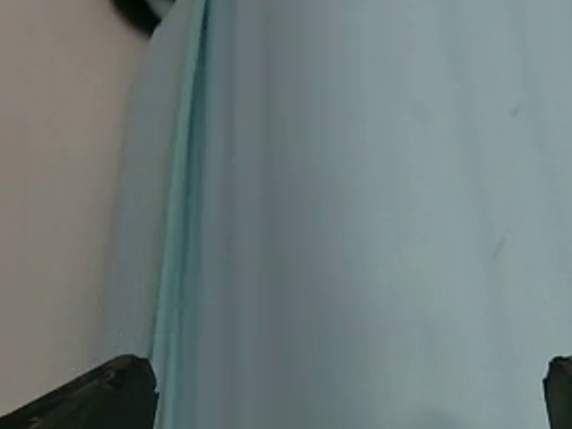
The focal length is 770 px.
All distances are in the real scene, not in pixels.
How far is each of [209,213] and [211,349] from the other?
1.81 inches

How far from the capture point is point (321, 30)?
9.20 inches

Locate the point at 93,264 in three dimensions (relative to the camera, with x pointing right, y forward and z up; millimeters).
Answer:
(-89, 368, -23)

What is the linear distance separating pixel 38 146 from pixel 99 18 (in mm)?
83

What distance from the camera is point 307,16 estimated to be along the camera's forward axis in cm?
23.8

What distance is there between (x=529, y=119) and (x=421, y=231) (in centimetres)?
6.4

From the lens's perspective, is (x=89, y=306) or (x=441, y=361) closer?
(x=441, y=361)

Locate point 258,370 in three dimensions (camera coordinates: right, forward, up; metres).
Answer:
(-0.007, 0.205, -0.041)

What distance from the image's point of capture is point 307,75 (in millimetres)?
228

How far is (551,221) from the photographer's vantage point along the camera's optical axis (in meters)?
0.225

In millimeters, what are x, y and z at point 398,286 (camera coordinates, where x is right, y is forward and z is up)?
(29, 195, -18)

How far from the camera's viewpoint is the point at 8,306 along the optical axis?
0.345m

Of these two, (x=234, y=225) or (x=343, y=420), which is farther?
(x=234, y=225)

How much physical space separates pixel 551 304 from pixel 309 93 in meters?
0.092

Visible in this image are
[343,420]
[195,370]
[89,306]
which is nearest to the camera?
[343,420]

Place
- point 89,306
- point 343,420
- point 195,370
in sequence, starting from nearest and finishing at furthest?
point 343,420 → point 195,370 → point 89,306

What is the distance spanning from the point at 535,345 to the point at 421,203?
0.050 m

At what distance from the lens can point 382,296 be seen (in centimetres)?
19.4

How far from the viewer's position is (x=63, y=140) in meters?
0.381

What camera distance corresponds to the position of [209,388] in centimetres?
22.4

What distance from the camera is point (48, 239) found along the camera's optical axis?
1.187ft

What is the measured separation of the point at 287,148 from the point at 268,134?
0.012 metres

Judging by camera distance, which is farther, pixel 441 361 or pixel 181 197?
pixel 181 197
